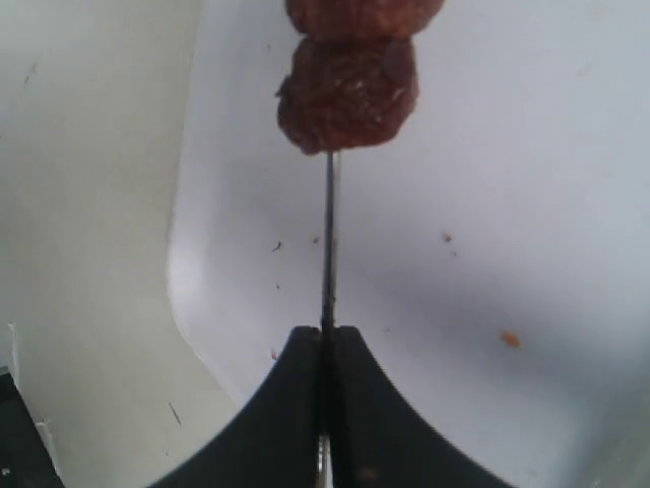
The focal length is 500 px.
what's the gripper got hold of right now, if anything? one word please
skewer
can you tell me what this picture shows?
a dark gripper and a thin metal rod with reddish-brown, wrinkled lumps at its far end, over a pale surface dotted with small crumbs.
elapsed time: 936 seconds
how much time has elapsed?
936 seconds have elapsed.
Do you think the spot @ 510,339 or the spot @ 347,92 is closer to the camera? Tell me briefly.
The spot @ 347,92.
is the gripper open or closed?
closed around the thin rod
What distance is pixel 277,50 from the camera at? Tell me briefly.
About 17.3 cm.
